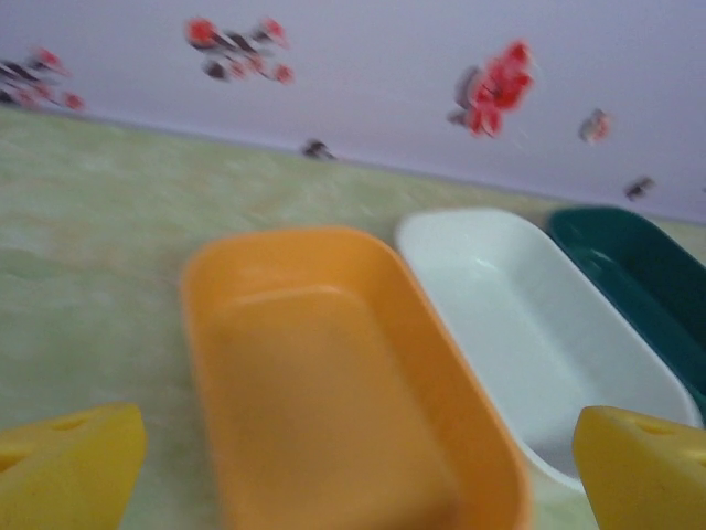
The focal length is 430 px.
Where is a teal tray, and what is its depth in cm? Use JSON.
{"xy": [648, 276], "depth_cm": 48.2}
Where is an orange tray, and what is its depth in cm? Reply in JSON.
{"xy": [351, 420], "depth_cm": 30.3}
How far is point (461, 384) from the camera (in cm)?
28.1
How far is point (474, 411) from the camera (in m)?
0.27
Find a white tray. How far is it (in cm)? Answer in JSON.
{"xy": [549, 350], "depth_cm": 39.5}
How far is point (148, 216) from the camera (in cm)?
39.6
